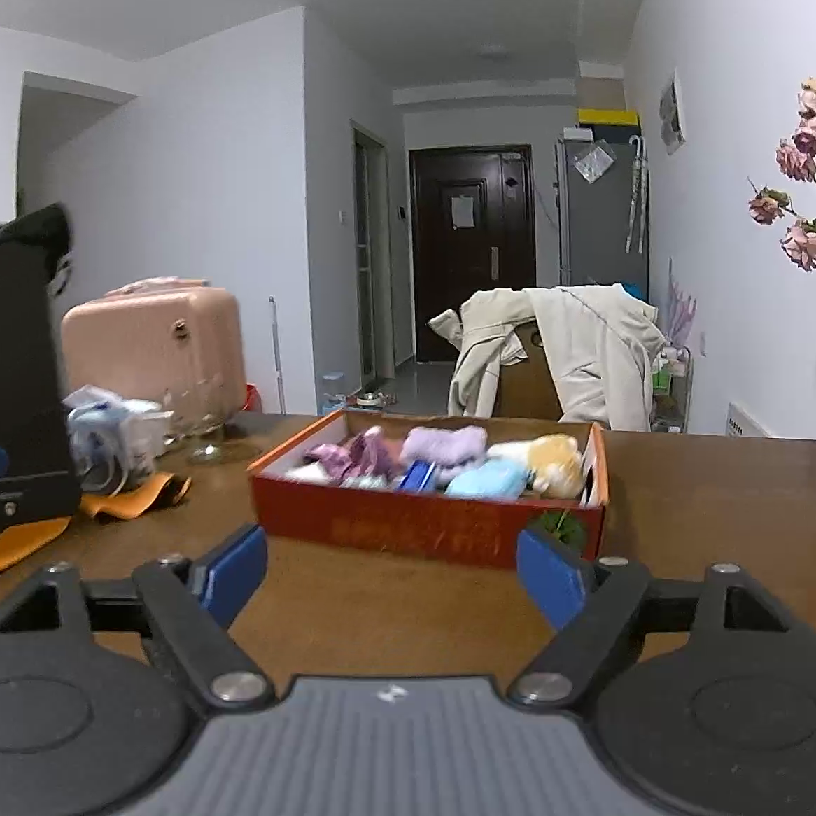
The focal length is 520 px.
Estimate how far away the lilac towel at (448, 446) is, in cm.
58.3
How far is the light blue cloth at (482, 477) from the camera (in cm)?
54.2
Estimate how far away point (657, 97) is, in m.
2.082
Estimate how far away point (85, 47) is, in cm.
231.2
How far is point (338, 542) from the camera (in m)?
0.471
